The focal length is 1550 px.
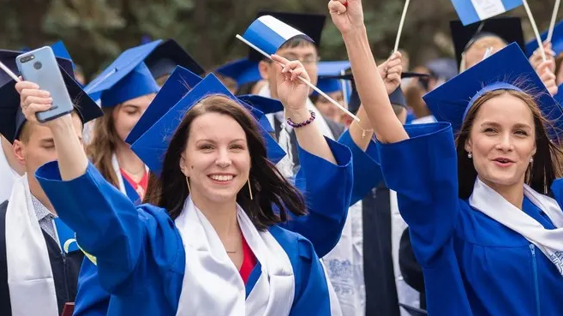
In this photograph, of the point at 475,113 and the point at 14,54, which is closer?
the point at 475,113

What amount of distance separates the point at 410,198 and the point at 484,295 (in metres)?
0.44

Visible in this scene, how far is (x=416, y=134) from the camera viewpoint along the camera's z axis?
5.34 m

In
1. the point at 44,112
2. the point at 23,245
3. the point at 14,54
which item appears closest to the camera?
the point at 44,112

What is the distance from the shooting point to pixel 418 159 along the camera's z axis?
5.33 meters

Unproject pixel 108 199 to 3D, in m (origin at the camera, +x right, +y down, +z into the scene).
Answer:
(-0.55, 0.13, 4.96)

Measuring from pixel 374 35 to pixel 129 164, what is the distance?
14.8 metres

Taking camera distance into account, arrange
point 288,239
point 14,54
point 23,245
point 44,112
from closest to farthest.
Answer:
1. point 44,112
2. point 288,239
3. point 23,245
4. point 14,54

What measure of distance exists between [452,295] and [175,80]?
1.44 m

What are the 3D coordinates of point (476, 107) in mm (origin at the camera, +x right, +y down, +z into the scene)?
(724, -189, 5751)

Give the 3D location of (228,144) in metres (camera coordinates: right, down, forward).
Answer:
(-0.19, -0.05, 5.47)

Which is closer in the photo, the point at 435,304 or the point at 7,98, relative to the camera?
the point at 435,304

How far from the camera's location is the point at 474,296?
5461 mm

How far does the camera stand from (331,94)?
34.4 ft

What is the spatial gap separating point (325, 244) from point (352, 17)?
1400 mm

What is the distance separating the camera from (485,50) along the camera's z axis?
375 inches

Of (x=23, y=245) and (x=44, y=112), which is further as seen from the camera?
(x=23, y=245)

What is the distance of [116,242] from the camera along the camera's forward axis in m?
4.99

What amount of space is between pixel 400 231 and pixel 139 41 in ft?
43.7

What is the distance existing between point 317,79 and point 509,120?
4.48m

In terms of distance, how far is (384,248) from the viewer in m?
9.02

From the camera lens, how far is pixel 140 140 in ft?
18.7

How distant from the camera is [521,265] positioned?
5437mm
